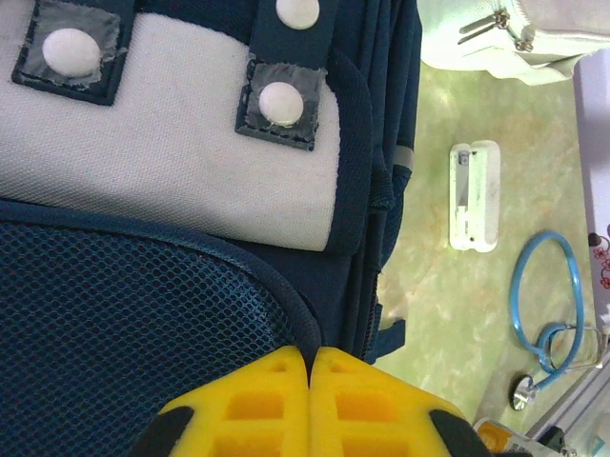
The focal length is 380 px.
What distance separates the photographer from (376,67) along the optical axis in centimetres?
12.0

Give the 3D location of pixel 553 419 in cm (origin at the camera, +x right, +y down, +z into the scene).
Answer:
(34.3, 26.4, 51.2)

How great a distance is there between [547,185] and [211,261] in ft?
1.696

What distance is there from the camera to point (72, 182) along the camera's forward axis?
3.34 inches

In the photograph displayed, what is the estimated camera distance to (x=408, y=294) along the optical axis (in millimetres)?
352

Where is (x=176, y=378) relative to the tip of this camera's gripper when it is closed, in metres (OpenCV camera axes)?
(-0.035, 0.010, 0.003)

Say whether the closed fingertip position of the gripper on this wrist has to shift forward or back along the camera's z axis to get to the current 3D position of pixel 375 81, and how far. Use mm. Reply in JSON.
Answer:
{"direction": "forward", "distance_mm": 24}

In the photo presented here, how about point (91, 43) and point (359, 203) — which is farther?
point (359, 203)

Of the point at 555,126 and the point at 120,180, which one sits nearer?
the point at 120,180

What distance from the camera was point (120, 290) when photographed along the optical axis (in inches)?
3.58

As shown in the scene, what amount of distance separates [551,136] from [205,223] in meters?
0.529

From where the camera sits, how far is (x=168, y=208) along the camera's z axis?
0.092 metres

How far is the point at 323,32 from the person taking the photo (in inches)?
4.00

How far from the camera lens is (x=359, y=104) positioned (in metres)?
0.108

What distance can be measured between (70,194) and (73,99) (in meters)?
0.022

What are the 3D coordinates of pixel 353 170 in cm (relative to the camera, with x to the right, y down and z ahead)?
(1.4, -1.6, 10.8)

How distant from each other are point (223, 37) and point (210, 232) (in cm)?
5.1

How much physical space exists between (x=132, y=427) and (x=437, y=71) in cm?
37.7

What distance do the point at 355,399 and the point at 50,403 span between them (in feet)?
0.251

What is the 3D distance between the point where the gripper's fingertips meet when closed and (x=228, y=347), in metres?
0.021

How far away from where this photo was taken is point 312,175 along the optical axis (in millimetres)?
105

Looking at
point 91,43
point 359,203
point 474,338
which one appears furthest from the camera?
point 474,338

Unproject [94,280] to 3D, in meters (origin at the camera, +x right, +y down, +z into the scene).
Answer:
(-0.051, 0.013, 0.090)

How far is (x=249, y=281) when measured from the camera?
92 millimetres

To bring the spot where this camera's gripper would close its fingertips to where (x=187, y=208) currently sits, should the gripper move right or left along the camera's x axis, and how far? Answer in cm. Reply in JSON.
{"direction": "left", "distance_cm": 3.1}

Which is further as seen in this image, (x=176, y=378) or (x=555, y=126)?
(x=555, y=126)

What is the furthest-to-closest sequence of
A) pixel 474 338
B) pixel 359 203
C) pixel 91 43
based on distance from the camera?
pixel 474 338
pixel 359 203
pixel 91 43
